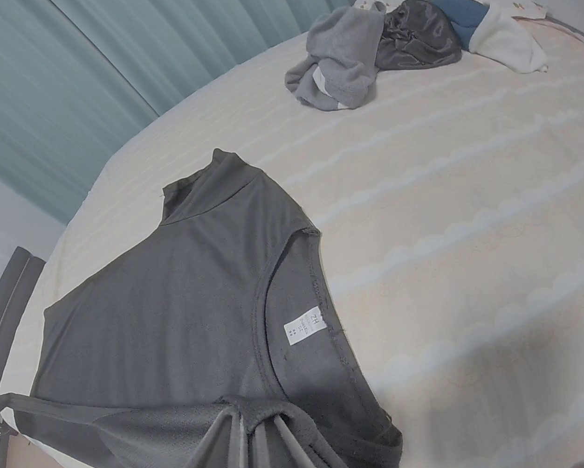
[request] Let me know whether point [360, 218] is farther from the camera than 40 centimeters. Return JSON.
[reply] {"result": false}
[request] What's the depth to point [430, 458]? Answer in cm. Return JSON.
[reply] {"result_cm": 10}
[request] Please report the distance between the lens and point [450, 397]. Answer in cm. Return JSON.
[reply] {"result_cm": 12}
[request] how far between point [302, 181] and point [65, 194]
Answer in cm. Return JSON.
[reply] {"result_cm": 247}
